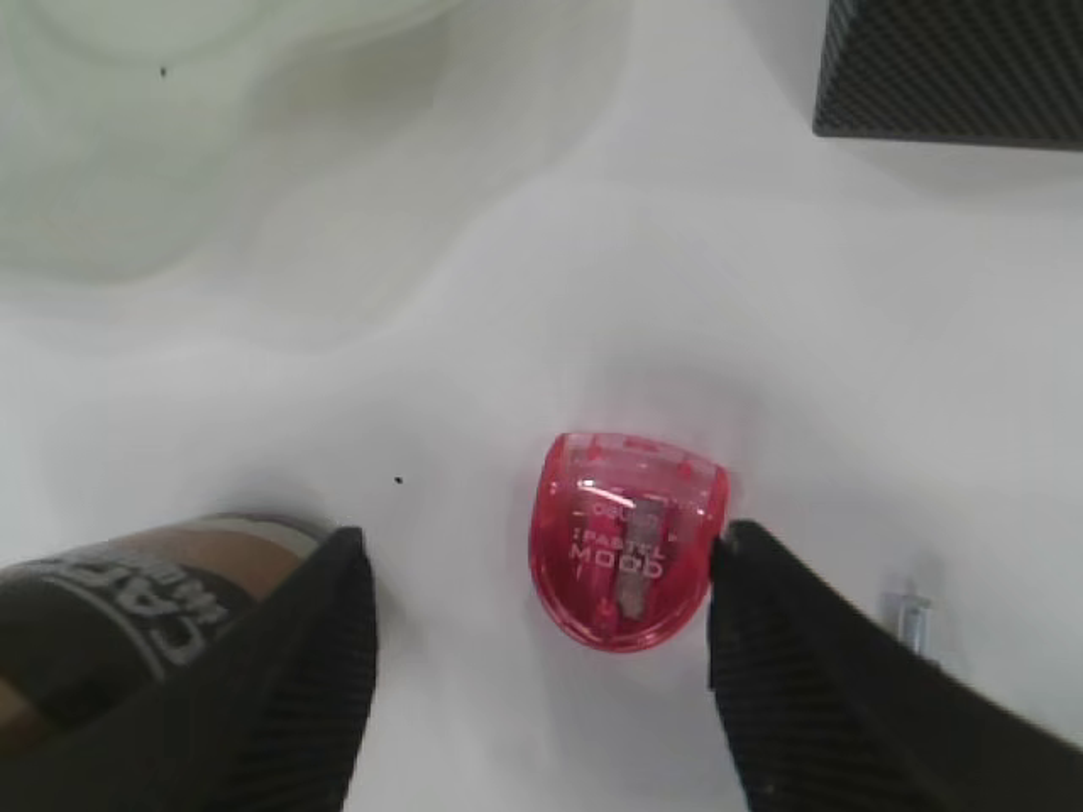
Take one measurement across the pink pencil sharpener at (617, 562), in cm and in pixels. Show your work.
Physical span ≈ 4.1 cm
Edges: (597, 648), (647, 439)
Apparent span = √((647 − 597)² + (648 − 439)²) = 215 px
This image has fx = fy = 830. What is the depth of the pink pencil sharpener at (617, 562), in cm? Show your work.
Depth = focal length × physical span ÷ apparent span = 830 × 4.1 ÷ 215 = 15.8 cm
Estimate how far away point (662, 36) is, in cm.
17.8
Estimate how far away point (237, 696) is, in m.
0.08
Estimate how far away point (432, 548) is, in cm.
18.5
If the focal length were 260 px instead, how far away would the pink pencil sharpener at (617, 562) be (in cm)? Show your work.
Depth = focal length × physical span ÷ apparent span = 260 × 4.1 ÷ 215 = 5.0 cm
